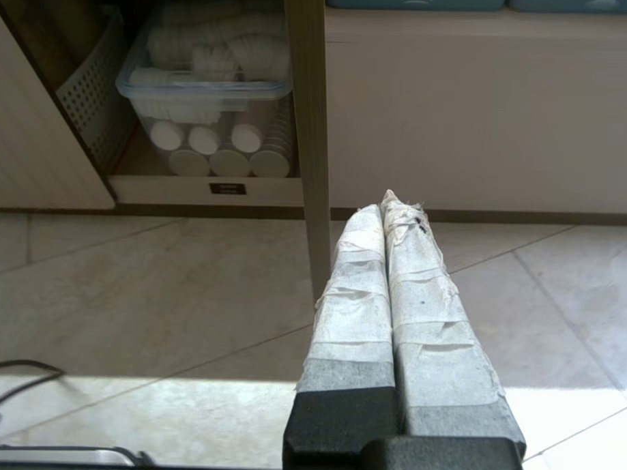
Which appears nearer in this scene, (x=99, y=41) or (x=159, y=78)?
(x=159, y=78)

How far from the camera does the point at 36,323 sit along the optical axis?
0.819 metres

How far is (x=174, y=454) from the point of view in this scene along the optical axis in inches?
26.28

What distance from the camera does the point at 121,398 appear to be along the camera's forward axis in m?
0.723

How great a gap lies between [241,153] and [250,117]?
88 mm

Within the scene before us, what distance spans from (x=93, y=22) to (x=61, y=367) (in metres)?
0.648

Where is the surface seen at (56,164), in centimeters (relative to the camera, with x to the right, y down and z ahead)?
(-45.8, -12.6, 82.3)

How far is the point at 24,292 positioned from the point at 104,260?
5.72 inches

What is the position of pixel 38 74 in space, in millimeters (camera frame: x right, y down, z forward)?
(-403, -237, 680)

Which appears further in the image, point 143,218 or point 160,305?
point 143,218

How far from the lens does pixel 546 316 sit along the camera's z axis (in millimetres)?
763

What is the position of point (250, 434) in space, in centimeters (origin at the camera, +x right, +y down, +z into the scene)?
(-9.5, 30.5, 67.4)

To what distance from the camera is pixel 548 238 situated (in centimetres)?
85.8

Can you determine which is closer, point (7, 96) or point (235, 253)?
point (7, 96)

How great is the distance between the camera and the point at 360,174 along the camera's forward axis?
0.812 metres

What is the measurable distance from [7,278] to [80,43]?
0.470 metres

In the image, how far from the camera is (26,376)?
0.758m

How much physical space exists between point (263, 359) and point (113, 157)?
541 millimetres

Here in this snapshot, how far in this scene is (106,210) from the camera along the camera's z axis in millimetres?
974

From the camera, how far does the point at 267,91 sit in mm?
708

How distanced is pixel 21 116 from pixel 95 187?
171mm
